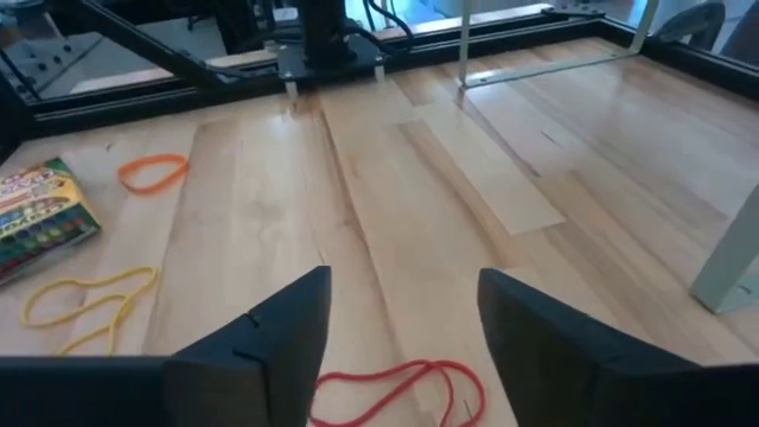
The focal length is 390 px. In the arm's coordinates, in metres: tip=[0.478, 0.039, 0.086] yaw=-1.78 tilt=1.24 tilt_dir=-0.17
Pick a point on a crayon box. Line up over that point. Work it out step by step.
Crayon box: pixel (49, 221)
Going straight down, the gripper lands at: (422, 425)
Offset right in the picture ≈ -0.255 m
Offset up in the picture ≈ 0.135 m
Picture right, in the arm's axes = (cos(yaw), sin(yaw)) = (cos(-1.78), sin(-1.78)) = (-0.208, -0.978)
Picture up, in the arm's axes = (-sin(yaw), cos(yaw)) = (0.978, -0.208)
Move = offset right · picture right + offset up · picture up = -0.255 · (-0.208, -0.978) + 0.135 · (0.978, -0.208) = (0.185, 0.221) m
New position = tip + move = (0.478, 0.039) + (0.185, 0.221) = (0.663, 0.260) m
Length of the move = √(0.185² + 0.221²) = 0.288 m
Already lined up (within 0.02 m)? 0.288 ≥ 0.02, so no
